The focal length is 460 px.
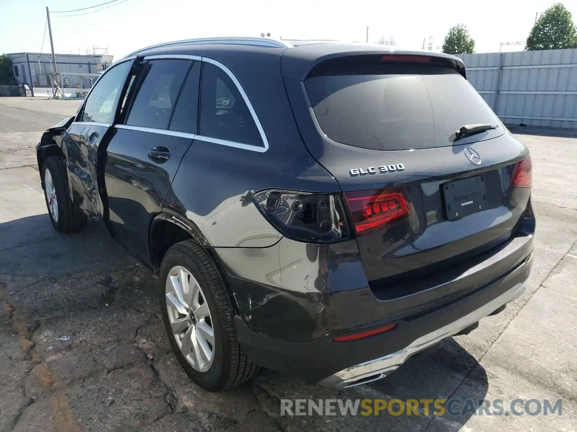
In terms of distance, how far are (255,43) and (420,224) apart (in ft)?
4.34

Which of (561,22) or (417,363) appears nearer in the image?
(417,363)

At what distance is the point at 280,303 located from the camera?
6.38 ft

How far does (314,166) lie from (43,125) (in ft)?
60.7

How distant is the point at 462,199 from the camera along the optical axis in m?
2.18

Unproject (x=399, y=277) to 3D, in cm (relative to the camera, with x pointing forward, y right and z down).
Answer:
(200, 49, 27)

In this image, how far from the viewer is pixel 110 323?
3283 millimetres

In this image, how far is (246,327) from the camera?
2113mm

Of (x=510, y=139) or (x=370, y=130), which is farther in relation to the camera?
(x=510, y=139)

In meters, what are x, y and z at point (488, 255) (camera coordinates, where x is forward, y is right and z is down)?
(2.36, 1.04, 0.20)

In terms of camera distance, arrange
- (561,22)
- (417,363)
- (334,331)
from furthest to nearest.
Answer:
(561,22), (417,363), (334,331)

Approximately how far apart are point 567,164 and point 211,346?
29.6ft

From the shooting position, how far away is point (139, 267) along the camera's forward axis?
4.28 m

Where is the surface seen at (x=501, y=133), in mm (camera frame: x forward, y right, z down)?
(2604, 1213, -470)

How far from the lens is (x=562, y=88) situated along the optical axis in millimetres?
15180

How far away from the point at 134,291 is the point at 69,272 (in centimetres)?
79

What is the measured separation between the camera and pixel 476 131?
243 cm

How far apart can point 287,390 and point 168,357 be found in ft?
2.69

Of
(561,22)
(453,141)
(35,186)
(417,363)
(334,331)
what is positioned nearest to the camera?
(334,331)

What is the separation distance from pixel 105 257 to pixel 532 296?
12.6 ft

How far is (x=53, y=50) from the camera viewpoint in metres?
43.5

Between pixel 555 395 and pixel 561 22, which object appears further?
pixel 561 22

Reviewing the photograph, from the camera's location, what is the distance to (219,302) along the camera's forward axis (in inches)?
87.4
